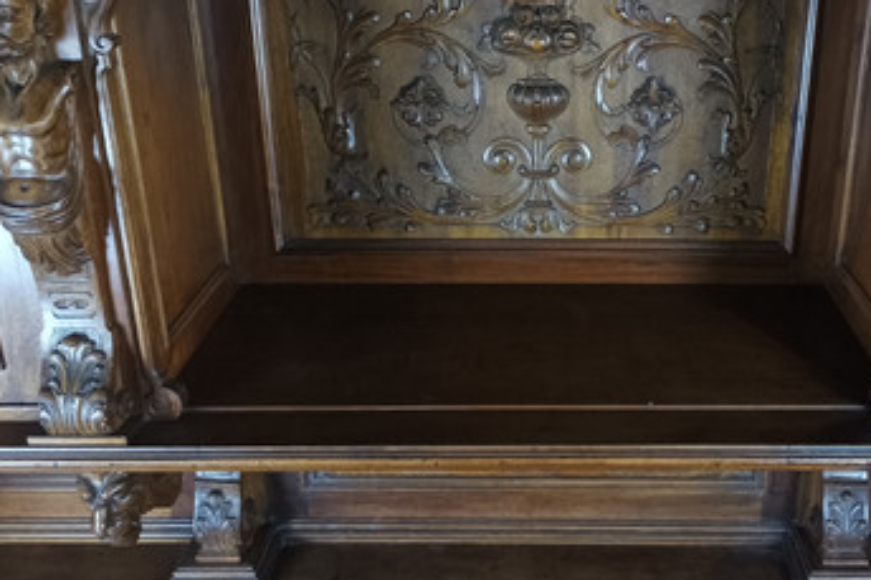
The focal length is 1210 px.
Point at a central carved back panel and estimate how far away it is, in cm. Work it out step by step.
Pixel: (532, 97)
Edge pixels: (269, 92), (801, 97)
Size in the image = √((801 - 269)² + (97 - 92)²) = 532 px
True size ≈ 65.0 cm
Distance = focal length · true size / size in the image = 1210 · 65.0 / 532 = 147.8 cm
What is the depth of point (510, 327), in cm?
144.1
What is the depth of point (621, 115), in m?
1.481
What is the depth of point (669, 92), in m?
1.473
